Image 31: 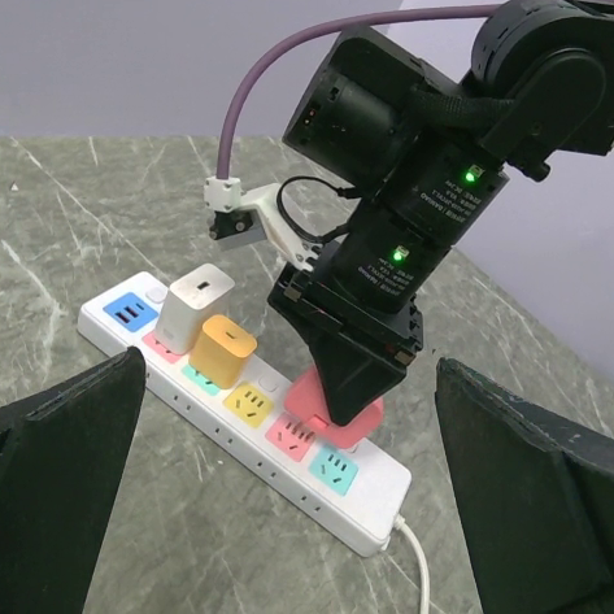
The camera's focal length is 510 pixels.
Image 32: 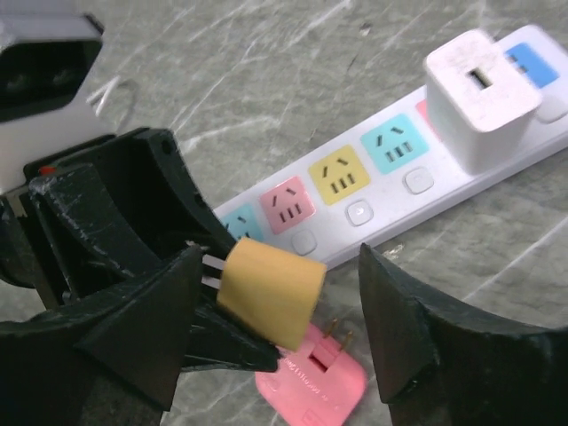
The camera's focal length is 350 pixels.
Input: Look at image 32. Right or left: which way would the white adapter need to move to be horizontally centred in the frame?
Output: Left.
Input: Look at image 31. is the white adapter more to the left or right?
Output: Left.
